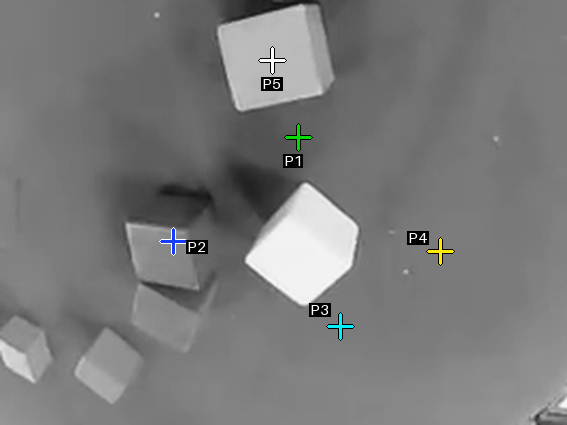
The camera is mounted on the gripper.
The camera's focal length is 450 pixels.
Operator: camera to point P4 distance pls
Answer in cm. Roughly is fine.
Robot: 19 centimeters
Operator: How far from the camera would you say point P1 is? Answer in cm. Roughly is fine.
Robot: 18 centimeters
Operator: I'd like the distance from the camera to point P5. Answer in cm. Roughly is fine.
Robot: 14 centimeters
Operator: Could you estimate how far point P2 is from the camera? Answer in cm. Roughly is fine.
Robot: 18 centimeters
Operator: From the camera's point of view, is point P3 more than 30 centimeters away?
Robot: No
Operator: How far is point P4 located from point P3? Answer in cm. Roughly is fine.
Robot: 6 centimeters
